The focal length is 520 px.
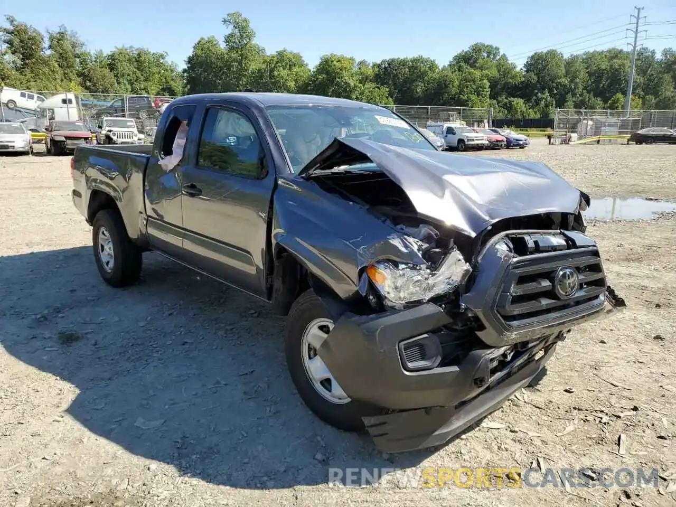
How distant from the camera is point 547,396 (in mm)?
3572

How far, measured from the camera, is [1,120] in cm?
3062

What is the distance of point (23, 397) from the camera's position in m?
3.57

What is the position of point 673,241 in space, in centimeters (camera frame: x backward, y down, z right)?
(-770, -18, 497)

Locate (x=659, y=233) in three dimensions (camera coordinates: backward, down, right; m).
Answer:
(-8.19, -0.31, 5.06)

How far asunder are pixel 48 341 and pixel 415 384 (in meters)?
3.44

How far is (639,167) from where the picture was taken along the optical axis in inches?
745

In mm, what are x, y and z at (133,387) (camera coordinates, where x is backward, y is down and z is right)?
(-3699, 952, -1452)

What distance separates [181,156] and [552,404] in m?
3.51

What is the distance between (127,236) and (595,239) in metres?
6.53

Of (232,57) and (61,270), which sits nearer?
(61,270)

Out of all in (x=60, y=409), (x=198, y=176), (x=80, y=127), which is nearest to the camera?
(x=60, y=409)

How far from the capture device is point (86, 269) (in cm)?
647

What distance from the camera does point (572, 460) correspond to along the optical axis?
9.55ft

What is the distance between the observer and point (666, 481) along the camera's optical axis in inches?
108

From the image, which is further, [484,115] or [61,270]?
[484,115]

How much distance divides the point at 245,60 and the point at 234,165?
68.2 meters

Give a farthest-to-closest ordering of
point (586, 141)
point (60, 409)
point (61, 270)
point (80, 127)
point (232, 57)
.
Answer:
1. point (232, 57)
2. point (586, 141)
3. point (80, 127)
4. point (61, 270)
5. point (60, 409)

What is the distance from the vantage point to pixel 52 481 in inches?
108

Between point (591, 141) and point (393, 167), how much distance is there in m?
44.5

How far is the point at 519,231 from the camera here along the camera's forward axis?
9.02 feet

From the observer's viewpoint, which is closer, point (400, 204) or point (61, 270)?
point (400, 204)

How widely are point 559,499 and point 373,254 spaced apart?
156 cm
